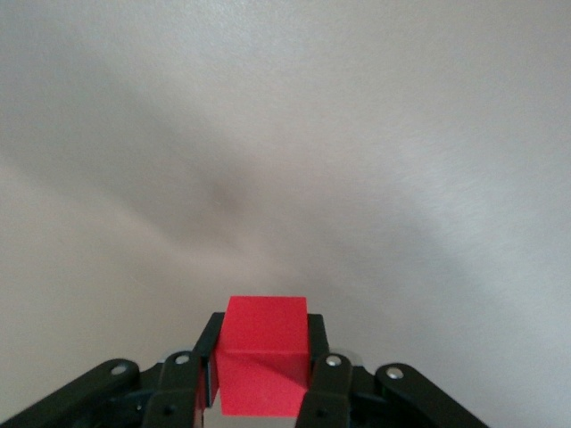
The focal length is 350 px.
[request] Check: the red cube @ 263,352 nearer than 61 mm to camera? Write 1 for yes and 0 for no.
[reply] 0
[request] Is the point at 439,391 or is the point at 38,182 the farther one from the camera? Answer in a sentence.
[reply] Looking at the point at 439,391 and the point at 38,182, the one further back is the point at 38,182.
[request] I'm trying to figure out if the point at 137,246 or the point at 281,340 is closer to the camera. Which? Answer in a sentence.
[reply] In the depth comparison of the point at 137,246 and the point at 281,340, the closer one is the point at 281,340.
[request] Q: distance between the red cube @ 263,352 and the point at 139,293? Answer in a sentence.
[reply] The straight-line distance between the red cube @ 263,352 and the point at 139,293 is 152 mm.
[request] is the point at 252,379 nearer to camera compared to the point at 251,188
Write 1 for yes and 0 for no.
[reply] 1
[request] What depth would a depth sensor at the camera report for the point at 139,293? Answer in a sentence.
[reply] The distance from the camera to the point at 139,293 is 241 mm.
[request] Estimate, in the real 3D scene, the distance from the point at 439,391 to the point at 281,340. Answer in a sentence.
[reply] A string stretched from the point at 439,391 to the point at 281,340 would measure 55 mm.
